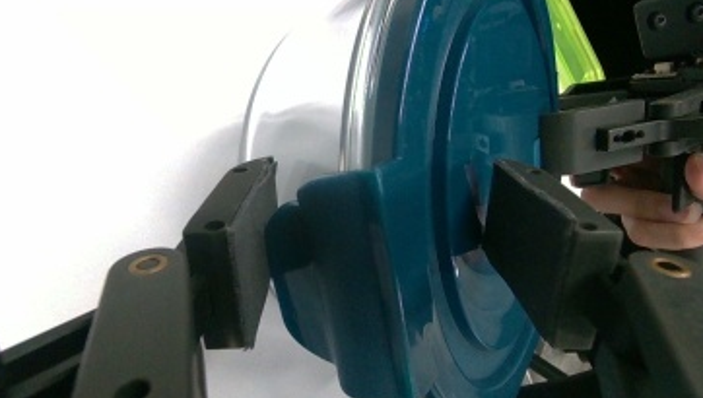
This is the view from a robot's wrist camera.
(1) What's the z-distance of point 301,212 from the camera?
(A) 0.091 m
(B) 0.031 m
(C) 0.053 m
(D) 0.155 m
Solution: A
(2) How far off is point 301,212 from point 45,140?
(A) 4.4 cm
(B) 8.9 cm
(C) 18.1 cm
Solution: B
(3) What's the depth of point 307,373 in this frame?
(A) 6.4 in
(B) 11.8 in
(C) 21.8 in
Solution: A
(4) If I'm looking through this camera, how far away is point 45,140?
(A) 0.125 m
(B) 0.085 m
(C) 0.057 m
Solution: A
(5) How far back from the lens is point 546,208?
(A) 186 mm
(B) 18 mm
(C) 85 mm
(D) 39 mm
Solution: C
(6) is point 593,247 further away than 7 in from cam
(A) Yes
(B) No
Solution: B
